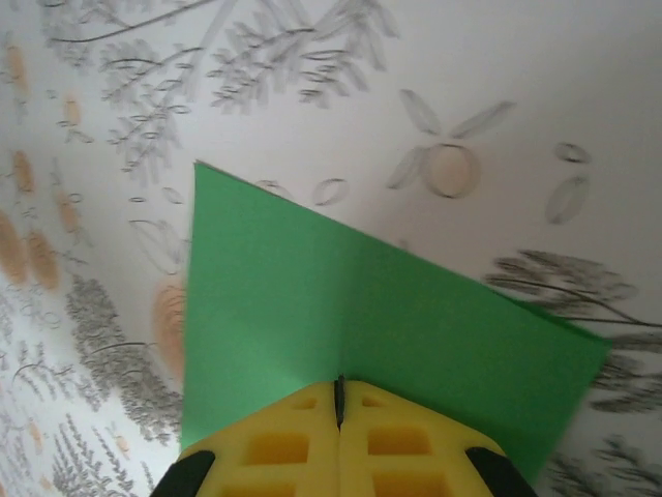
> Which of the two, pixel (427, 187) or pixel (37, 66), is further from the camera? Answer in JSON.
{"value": "pixel (37, 66)"}
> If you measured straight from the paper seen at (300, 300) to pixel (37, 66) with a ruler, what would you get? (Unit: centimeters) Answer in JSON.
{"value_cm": 13.3}
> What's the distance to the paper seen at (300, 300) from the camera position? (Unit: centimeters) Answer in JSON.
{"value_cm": 9.6}
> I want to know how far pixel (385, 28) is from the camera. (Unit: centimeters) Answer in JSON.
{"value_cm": 7.0}
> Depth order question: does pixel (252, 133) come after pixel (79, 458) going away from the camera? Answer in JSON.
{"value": false}
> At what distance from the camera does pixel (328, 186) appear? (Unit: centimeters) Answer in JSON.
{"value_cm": 8.5}
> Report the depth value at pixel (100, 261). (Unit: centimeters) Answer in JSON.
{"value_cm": 15.0}
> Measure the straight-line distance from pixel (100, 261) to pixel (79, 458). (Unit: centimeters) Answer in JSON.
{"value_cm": 14.0}
